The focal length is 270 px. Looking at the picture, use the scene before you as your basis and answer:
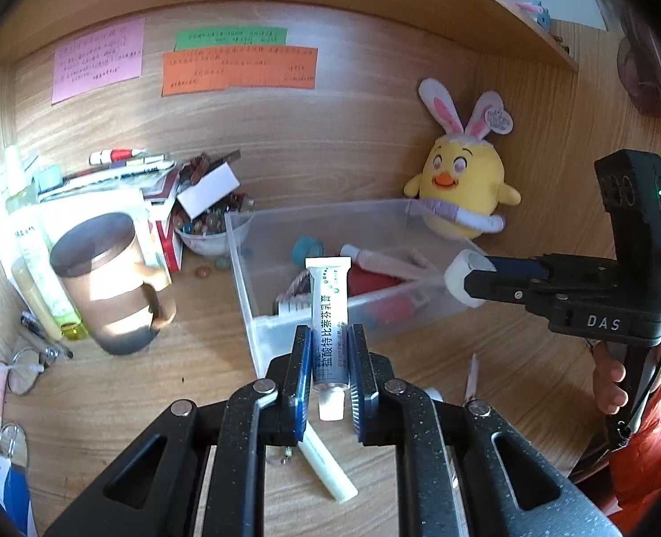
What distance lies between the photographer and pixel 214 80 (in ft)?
0.87

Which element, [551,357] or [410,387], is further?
[551,357]

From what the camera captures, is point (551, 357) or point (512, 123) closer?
point (551, 357)

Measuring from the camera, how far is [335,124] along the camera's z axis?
36.9 cm

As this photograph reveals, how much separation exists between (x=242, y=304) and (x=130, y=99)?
0.31 meters

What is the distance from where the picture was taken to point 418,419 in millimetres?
62

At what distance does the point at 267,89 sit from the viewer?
0.30 metres

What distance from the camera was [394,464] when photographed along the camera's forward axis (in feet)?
0.53

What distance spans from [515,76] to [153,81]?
21.58 inches

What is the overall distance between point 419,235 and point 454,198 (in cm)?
8.2

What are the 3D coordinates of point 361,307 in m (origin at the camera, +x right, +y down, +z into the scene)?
(0.023, 0.029, 0.201)

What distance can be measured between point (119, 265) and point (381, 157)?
0.41 meters

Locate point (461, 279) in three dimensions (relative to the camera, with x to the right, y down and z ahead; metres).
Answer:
(0.088, 0.007, 0.170)

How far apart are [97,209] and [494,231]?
0.49 meters

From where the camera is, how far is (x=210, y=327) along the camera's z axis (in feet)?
0.82

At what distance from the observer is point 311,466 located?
0.520 ft

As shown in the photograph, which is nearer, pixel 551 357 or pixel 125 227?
pixel 125 227

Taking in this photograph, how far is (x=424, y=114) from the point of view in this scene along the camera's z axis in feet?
1.32

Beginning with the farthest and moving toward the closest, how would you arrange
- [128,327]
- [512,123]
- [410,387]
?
1. [512,123]
2. [128,327]
3. [410,387]

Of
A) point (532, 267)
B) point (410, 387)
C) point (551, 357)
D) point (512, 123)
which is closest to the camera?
point (410, 387)

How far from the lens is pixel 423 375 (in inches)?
9.00

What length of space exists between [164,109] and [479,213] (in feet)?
1.49

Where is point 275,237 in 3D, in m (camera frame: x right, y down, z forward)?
(-0.065, -0.036, 0.315)
